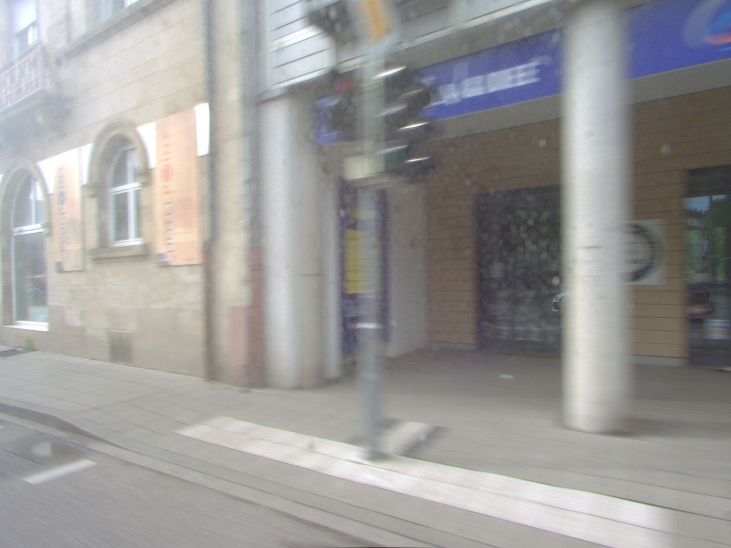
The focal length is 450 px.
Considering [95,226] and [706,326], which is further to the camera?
[95,226]

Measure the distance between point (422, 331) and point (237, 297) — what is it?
13.6 feet

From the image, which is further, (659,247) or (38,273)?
(38,273)

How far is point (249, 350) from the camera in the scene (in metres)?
6.14

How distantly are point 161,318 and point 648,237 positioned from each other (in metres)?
7.87

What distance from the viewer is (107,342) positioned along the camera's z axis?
322 inches

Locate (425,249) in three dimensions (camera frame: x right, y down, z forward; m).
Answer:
(1.24, -0.48, 9.19)

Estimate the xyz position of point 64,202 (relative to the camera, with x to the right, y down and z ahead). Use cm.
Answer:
(-590, -134, 901)

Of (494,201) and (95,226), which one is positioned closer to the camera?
(95,226)

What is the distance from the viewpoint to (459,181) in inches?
345

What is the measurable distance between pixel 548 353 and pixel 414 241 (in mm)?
3228

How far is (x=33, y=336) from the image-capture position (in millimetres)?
9832

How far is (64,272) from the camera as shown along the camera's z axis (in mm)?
9071

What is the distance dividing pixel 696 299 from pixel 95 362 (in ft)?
34.3

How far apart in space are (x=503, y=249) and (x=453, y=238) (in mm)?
3983

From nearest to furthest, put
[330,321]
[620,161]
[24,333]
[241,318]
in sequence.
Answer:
[620,161] < [241,318] < [330,321] < [24,333]

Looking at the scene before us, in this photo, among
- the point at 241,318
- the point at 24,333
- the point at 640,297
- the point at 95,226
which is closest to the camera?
the point at 241,318

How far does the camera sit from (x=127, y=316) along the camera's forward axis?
779 centimetres

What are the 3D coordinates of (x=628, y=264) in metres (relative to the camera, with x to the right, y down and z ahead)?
(2.45, -0.08, 4.11)

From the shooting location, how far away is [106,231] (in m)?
8.39

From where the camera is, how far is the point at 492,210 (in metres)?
10.8

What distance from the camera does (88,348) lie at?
8580 millimetres

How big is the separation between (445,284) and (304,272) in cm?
378
